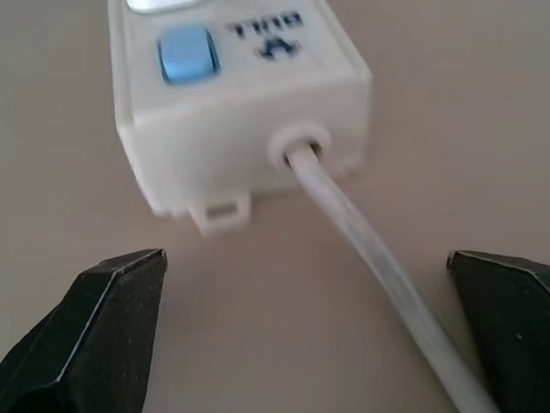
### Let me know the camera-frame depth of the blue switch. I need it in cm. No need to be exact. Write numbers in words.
Ten centimetres.

